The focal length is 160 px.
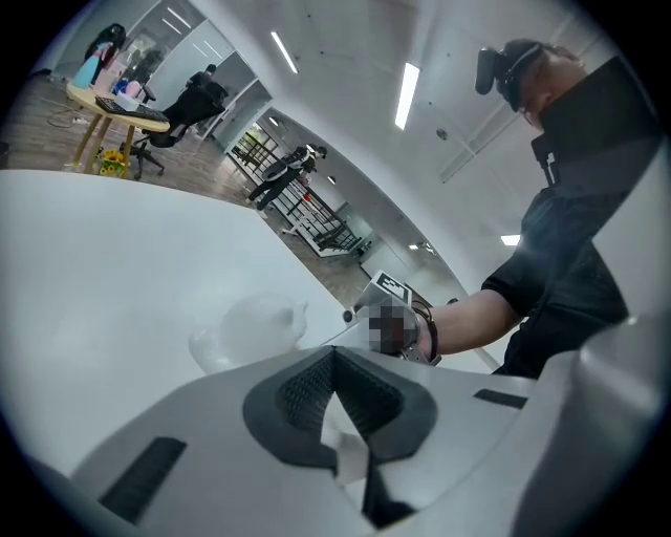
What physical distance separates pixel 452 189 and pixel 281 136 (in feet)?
17.374

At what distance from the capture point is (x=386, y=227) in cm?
555.3

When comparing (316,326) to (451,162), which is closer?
(316,326)

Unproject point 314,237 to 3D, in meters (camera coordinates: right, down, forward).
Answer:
(-0.525, -0.802, 4.069)

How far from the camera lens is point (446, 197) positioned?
9.727 feet

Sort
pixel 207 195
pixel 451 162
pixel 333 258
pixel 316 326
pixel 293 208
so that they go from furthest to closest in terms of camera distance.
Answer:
pixel 333 258
pixel 293 208
pixel 451 162
pixel 207 195
pixel 316 326

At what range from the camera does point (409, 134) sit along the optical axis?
2.734m

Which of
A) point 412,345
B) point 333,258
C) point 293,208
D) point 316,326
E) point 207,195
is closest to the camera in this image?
point 412,345

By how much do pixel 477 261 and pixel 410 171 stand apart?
266.1cm

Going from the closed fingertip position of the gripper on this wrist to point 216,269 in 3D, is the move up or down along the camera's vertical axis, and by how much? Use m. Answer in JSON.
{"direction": "up", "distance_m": 0.052}

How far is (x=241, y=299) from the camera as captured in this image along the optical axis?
0.198 metres

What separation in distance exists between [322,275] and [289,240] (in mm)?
937

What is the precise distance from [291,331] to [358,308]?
0.107m

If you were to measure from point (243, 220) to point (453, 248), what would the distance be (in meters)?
4.129

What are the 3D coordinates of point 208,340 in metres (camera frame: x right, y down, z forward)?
(-0.125, 0.072, 0.125)

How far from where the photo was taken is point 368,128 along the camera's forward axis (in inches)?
118.16

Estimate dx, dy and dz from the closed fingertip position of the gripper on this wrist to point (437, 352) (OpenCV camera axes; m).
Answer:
(0.157, 0.082, 0.100)

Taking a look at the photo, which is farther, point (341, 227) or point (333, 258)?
point (333, 258)

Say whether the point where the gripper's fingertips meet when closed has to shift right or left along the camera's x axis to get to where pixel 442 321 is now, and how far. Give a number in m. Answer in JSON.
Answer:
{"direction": "right", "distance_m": 0.165}

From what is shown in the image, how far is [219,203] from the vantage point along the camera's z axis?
0.998ft

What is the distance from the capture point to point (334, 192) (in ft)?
18.171

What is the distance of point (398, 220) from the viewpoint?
5.323 m

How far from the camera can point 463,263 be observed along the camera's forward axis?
3.170m

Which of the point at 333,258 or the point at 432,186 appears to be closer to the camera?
the point at 432,186

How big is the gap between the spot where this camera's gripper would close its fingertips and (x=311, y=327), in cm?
19.0

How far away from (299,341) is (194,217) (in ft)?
0.890

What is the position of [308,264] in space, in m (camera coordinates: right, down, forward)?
(-0.474, -0.065, 2.937)
